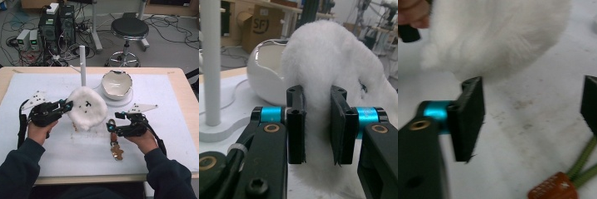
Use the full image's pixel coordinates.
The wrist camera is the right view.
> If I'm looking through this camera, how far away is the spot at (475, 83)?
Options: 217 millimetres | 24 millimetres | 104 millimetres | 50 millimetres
104 millimetres
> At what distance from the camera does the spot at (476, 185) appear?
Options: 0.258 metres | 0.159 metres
0.159 metres
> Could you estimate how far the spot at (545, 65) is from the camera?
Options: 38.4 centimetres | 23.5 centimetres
23.5 centimetres
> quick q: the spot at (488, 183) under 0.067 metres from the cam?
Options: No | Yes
No
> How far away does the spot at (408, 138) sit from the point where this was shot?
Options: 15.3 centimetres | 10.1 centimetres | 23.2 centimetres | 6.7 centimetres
6.7 centimetres
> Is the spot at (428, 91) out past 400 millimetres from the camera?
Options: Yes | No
No
